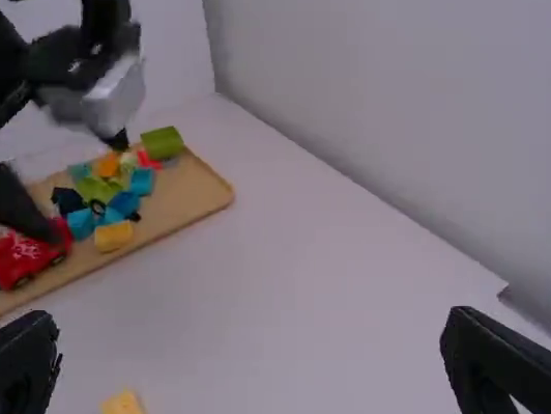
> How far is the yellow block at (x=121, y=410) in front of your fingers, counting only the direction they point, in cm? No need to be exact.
18 centimeters
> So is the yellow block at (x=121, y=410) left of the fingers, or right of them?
Left
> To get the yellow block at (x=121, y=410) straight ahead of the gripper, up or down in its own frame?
Down
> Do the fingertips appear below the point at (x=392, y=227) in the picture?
Yes
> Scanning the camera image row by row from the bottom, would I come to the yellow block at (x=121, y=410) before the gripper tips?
Yes
